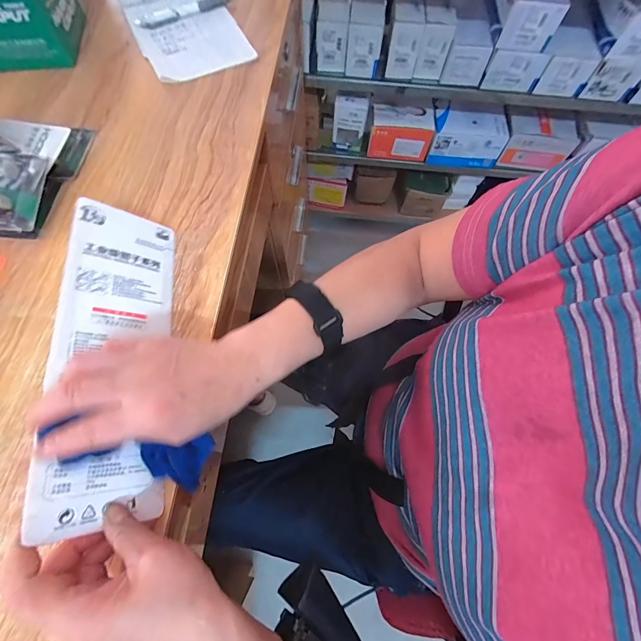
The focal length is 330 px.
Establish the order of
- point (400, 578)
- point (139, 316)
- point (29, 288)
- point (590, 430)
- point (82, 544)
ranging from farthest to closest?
point (400, 578)
point (29, 288)
point (139, 316)
point (82, 544)
point (590, 430)

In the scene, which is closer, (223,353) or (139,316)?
(223,353)

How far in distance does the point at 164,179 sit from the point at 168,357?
24.4cm

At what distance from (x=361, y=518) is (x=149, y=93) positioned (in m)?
0.62

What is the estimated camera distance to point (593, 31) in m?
0.70

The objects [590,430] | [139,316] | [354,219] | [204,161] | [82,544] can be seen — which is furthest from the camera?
[354,219]

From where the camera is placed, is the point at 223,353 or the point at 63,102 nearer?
the point at 223,353

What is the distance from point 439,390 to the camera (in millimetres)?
264

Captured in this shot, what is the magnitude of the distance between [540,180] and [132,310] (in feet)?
1.07

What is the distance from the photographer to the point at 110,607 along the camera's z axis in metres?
0.18

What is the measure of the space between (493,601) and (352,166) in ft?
3.60

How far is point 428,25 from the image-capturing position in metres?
0.71

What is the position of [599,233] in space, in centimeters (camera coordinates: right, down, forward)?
(14.8, -4.6, 17.6)

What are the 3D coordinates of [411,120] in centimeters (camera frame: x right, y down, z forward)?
(24.9, -54.9, 90.9)

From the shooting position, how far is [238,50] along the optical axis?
45.7 centimetres

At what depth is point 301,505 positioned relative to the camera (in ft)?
1.54

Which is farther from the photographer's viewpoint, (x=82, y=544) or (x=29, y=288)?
(x=29, y=288)

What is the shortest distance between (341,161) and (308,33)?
350mm

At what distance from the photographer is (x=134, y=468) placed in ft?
0.81

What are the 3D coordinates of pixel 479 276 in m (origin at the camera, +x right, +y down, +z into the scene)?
(0.123, -0.034, 0.257)

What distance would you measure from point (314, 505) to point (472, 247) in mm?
400

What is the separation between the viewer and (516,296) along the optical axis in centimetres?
22.3

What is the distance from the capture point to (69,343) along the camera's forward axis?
24.4 cm
